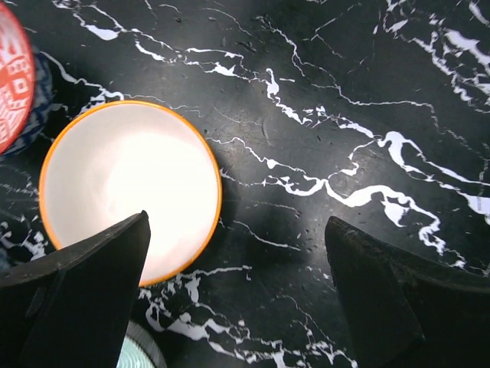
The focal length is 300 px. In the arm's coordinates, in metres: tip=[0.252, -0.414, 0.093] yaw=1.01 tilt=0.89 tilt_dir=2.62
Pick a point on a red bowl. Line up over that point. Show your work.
Red bowl: pixel (17, 70)
Spot straight below the gripper: (241, 213)
Gap right in the picture ≈ -0.169 m
Gap up in the picture ≈ 0.106 m
Picture right, in the arm's axes = (cos(yaw), sin(yaw)) = (cos(1.01), sin(1.01)) = (0.532, 0.847)
Picture up, in the arm's axes = (-sin(yaw), cos(yaw)) = (-0.847, 0.532)
Move = gap right × picture right + gap up × picture up = -0.169 × (0.532, 0.847) + 0.106 × (-0.847, 0.532) = (-0.180, -0.087) m
Goal = tip + move = (0.252, -0.414) + (-0.180, -0.087) = (0.072, -0.501) m
Distance to move = √((-0.180)² + (-0.087)²) = 0.200 m
Lined up to begin with (within 0.02 m)? 0.200 ≥ 0.02, so no
